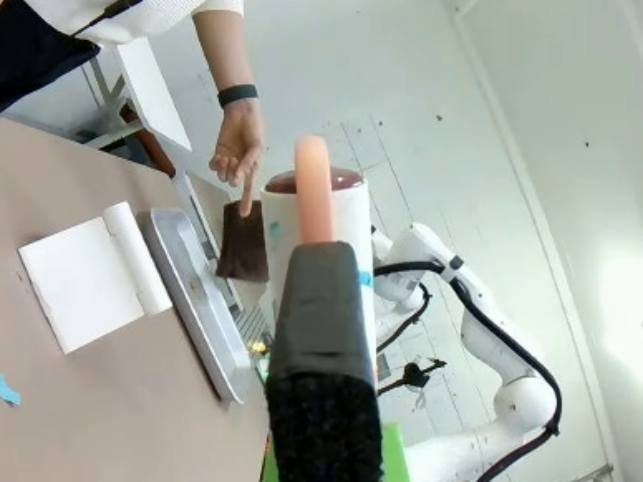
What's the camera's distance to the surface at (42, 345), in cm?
Around 45.3 cm.
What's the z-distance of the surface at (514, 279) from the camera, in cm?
Around 399.5 cm.
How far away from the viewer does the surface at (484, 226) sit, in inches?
Around 157.3 in.
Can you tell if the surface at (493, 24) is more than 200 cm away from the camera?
Yes.
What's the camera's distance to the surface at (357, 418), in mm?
Around 93 mm.
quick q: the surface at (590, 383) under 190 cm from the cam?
No.
